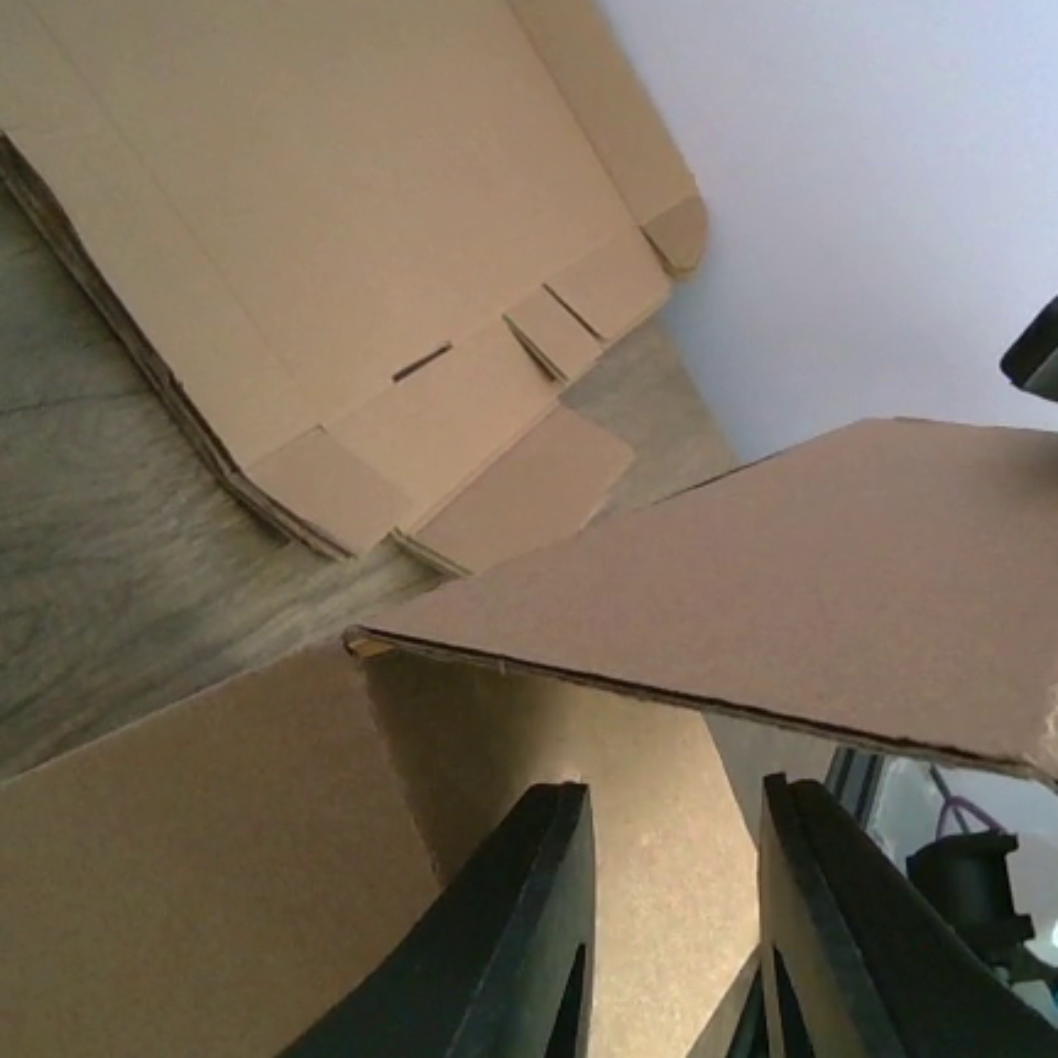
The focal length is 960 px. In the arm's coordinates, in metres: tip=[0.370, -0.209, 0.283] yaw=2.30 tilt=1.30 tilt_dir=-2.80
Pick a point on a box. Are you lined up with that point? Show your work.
Box: at (968, 596)
Where the gripper would land if it went straight down: (677, 838)
Gap right in the picture: about 0.008 m
Gap up in the picture: about 0.020 m
Picture right, in the arm's axes = (cos(yaw), sin(yaw)) = (cos(2.30), sin(2.30)) = (-0.666, 0.746)
Picture up, in the arm's axes = (-sin(yaw), cos(yaw)) = (-0.746, -0.666)
Move = gap right * picture right + gap up * picture up = 0.008 * (-0.666, 0.746) + 0.020 * (-0.746, -0.666) = (-0.020, -0.007) m
Target = tip + move = (0.370, -0.209) + (-0.020, -0.007) = (0.350, -0.216) m
Length of the move = sqrt((-0.020)^2 + (-0.007)^2) = 0.021 m
Lined up (within 0.02 m)? 0.021 >= 0.02, so no
